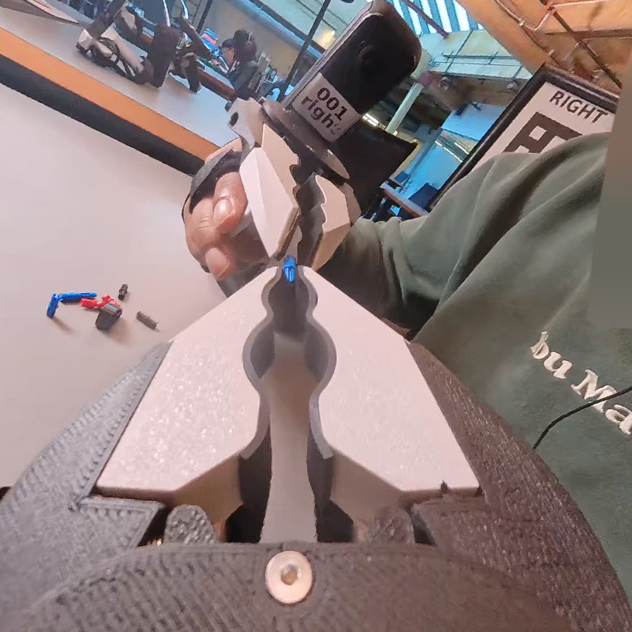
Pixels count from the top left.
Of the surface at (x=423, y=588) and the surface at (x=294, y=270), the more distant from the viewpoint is the surface at (x=294, y=270).
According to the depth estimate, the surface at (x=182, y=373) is 0.086 m from the camera.
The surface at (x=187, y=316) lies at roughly 0.316 m from the camera.
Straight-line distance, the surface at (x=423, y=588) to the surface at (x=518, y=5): 5.957 m.
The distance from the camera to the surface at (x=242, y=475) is 0.069 m.
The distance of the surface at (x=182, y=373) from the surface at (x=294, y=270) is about 0.059 m.
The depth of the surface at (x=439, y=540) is 0.060 m.
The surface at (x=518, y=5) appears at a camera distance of 4.388 m.
